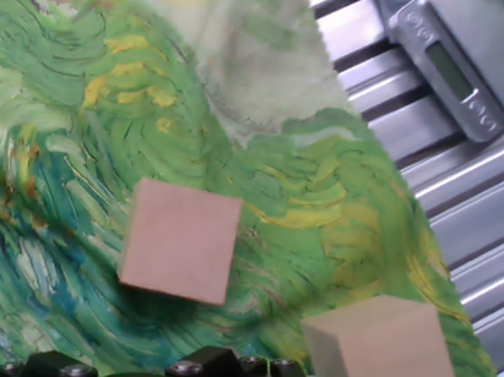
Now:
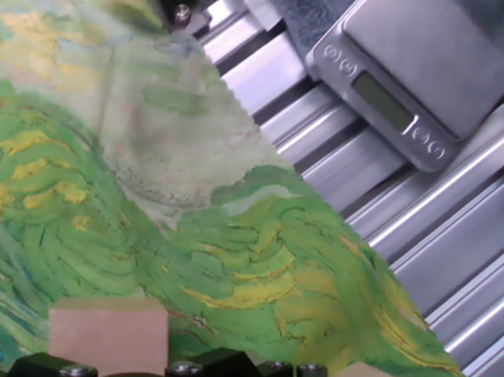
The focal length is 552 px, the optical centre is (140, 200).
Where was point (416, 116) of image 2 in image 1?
[476, 90]
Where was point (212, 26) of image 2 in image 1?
out of view
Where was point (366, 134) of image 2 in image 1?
[425, 100]
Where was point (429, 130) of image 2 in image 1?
[485, 104]
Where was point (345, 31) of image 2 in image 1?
[428, 1]
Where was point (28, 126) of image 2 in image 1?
[133, 30]
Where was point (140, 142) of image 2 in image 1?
[230, 64]
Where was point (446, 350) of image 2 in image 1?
[461, 302]
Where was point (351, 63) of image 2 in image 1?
[428, 31]
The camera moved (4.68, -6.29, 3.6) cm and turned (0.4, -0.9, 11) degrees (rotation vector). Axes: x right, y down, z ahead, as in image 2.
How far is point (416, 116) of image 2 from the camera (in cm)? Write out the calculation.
Same point in image 1: (476, 90)
Lens distortion: small
With the camera's turn undone = (476, 90) rotated by (-0.4, 0.9, -11) degrees = (460, 30)
Parallax in y = 30 - 116 = -86 px
Pixels from centre = 30 - 200 = -170 px
Depth = (focal length * move down - pixels from centre * move ahead) / parallax = (552 * (-6.29) - (-170) * 3.6) / (-86) = (-3472.08 - (-612)) / (-86) = -2860.08 / (-86) = 33.3 cm
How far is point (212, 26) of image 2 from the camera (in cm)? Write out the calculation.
Same point in image 1: out of view, so can't triangulate
Depth ~ 34.3 cm
